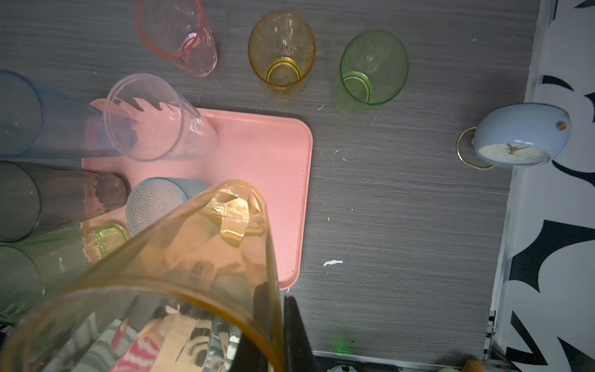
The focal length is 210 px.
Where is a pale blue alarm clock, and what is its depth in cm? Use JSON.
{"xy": [521, 136], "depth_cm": 26.0}
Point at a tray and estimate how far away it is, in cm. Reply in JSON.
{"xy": [263, 154], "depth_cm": 35.0}
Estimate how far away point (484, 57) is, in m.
0.335
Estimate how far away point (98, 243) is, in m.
0.317
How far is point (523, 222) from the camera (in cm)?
38.2
